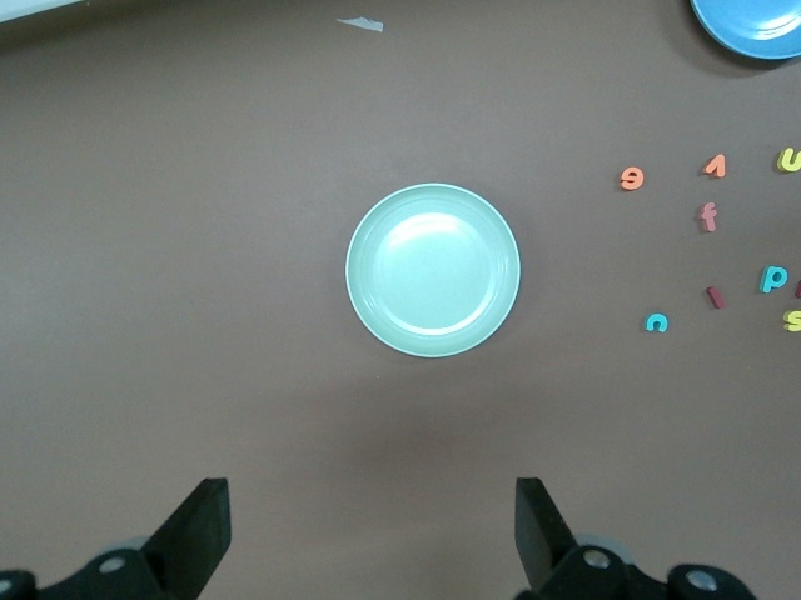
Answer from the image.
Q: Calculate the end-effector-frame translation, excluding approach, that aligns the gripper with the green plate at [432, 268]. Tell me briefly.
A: 4.2 cm to the right and 7.0 cm up, roughly.
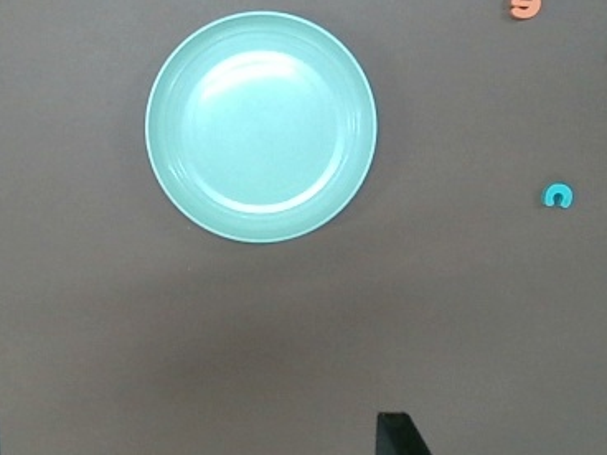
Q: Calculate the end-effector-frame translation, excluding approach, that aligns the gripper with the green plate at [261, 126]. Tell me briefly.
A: 3.8 cm to the right and 7.9 cm up, roughly.
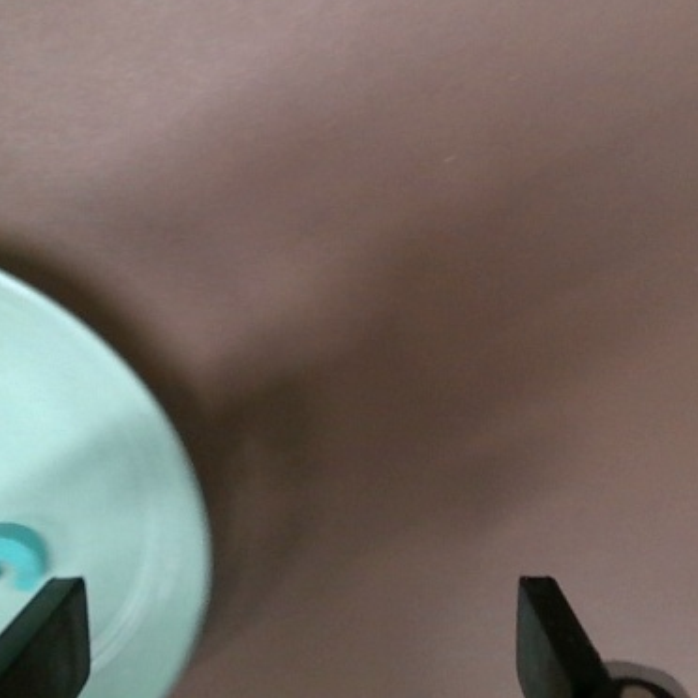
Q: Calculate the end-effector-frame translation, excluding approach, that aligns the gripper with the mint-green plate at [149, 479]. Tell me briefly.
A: 5.0 cm to the left and 0.9 cm up, roughly.
